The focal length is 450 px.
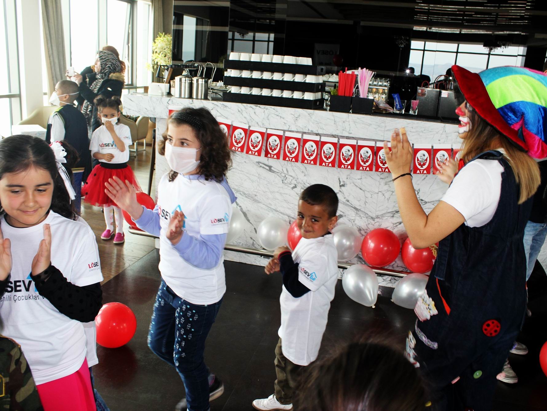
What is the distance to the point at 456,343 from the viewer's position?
1297 mm

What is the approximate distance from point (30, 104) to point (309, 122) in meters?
6.19

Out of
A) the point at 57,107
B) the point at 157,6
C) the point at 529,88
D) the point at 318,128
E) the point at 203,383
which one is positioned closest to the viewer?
the point at 529,88

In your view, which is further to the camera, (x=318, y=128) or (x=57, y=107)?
(x=57, y=107)

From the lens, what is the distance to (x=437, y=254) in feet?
4.26

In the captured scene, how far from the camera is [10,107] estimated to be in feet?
24.4

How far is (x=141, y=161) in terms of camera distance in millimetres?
7684

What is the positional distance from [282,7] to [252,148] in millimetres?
5313

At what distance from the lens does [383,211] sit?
348 centimetres

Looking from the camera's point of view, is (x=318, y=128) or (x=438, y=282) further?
(x=318, y=128)

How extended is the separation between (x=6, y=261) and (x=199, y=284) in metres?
0.70

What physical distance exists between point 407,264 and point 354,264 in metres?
0.45

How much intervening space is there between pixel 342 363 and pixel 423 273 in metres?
2.69

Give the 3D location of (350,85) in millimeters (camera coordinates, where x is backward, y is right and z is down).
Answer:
(-3367, 573, -892)

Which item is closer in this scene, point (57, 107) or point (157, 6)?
point (57, 107)

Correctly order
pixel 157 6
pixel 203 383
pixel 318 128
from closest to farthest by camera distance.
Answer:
pixel 203 383 < pixel 318 128 < pixel 157 6

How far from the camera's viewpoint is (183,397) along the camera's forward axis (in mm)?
2216

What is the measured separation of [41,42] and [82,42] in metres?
1.62

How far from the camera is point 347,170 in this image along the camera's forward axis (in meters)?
3.45

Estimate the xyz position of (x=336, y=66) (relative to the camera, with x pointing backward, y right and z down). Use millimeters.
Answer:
(-7580, 1053, -2330)

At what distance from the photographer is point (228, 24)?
887 centimetres

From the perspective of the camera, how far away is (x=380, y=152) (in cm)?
323

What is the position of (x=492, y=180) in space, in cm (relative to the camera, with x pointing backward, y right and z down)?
(-121, 58, -7)
